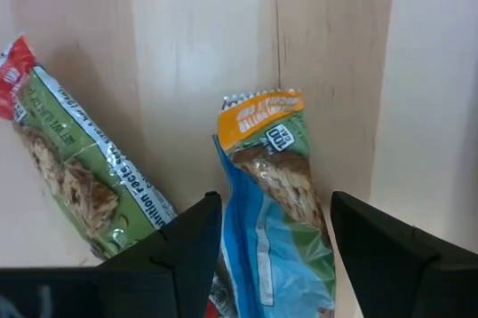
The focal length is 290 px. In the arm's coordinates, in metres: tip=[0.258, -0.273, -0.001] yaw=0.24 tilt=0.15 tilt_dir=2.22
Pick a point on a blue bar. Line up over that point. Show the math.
Blue bar: pixel (274, 204)
Going straight down, the gripper lands at: (283, 207)
Error right in the image ~ -0.003 m
Error up in the image ~ 0.008 m
Image right, in the arm's axes = (cos(yaw), sin(yaw)) = (cos(0.24), sin(0.24)) = (0.971, 0.238)
Image up, in the arm's axes = (-sin(yaw), cos(yaw)) = (-0.238, 0.971)
Move = error right * image right + error up * image up = -0.003 * (0.971, 0.238) + 0.008 * (-0.238, 0.971) = (-0.005, 0.007) m
Goal = tip + move = (0.258, -0.273) + (-0.005, 0.007) = (0.253, -0.266) m
Length of the move = sqrt((-0.005)**2 + 0.007**2) = 0.009 m
Lined up to begin with (within 0.02 m)? 0.009 < 0.02, so yes
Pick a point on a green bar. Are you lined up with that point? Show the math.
Green bar: pixel (74, 181)
Going straight down, the gripper lands at: (283, 207)
Error right in the image ~ -0.071 m
Error up in the image ~ 0.012 m
Image right, in the arm's axes = (cos(yaw), sin(yaw)) = (cos(0.24), sin(0.24)) = (0.971, 0.238)
Image up, in the arm's axes = (-sin(yaw), cos(yaw)) = (-0.238, 0.971)
Move = error right * image right + error up * image up = -0.071 * (0.971, 0.238) + 0.012 * (-0.238, 0.971) = (-0.072, -0.005) m
Goal = tip + move = (0.258, -0.273) + (-0.072, -0.005) = (0.186, -0.278) m
Length of the move = sqrt((-0.072)**2 + (-0.005)**2) = 0.072 m
Lined up (within 0.02 m)? 0.072 >= 0.02, so no
